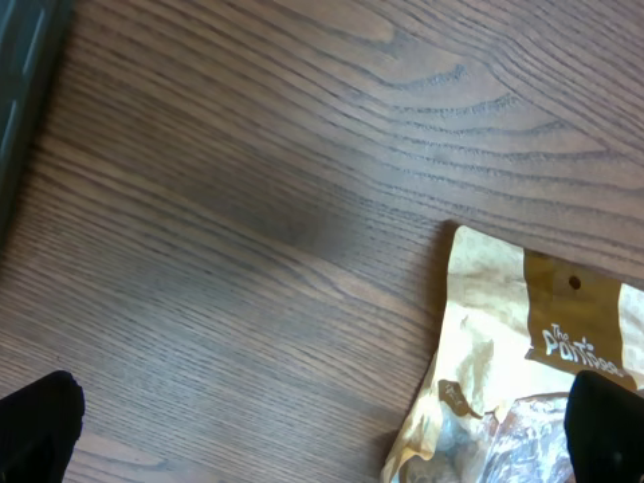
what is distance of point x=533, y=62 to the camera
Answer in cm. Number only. 21.9
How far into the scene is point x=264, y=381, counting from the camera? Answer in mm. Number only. 259
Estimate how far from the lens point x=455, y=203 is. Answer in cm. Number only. 23.6
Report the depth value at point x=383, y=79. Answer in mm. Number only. 218
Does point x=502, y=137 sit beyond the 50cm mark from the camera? no
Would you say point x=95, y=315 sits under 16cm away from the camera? no
